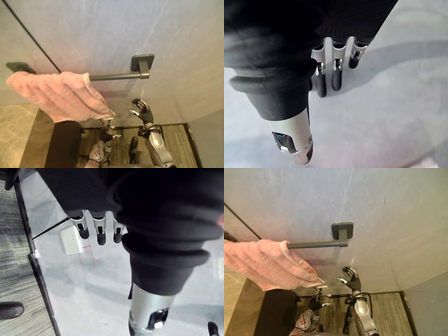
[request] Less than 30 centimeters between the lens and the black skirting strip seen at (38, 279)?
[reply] nope
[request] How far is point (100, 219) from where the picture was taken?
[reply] 14.0 centimeters from the camera.
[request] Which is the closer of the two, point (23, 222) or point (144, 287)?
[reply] The closer one is point (144, 287).
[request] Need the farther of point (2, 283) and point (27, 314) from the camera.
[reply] That would be point (27, 314).
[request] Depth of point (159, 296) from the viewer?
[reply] Depth: 7.1 centimeters.
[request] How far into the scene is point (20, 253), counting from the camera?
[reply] Roughly 53.2 centimeters.
